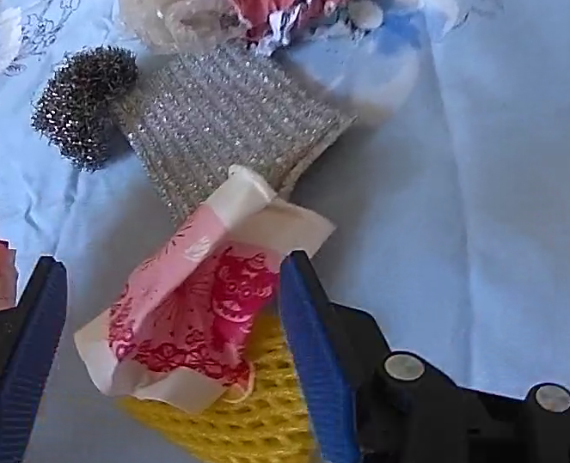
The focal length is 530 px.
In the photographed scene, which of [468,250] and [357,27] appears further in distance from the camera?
[357,27]

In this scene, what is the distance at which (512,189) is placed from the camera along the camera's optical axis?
6.79 inches

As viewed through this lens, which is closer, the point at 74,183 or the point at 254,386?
the point at 254,386

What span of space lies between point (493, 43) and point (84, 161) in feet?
0.66

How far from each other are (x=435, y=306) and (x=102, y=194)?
173 mm

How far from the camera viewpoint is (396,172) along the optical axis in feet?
0.64

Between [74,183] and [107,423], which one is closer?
[107,423]

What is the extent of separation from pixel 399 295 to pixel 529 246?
47mm

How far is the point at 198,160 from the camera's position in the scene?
22.9 centimetres

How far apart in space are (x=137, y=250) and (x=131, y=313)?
79mm

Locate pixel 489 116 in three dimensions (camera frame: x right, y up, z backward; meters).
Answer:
(0.078, 0.039, -0.186)

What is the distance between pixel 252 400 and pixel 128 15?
18.0cm

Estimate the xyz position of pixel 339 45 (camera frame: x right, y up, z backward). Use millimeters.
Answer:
(27, 84, -232)

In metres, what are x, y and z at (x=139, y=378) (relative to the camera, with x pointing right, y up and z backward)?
(-0.044, -0.048, -0.161)

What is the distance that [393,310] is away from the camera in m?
0.18

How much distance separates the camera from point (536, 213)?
166 millimetres

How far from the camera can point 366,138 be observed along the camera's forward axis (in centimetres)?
20.6

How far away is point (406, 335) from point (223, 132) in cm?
11.8

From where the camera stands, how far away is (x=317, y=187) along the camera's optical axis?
0.21 meters

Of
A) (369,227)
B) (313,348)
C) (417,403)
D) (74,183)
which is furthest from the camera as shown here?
(74,183)

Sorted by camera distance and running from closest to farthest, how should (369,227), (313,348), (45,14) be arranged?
1. (313,348)
2. (369,227)
3. (45,14)

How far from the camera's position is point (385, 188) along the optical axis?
19.5 cm

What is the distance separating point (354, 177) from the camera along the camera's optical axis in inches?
7.97
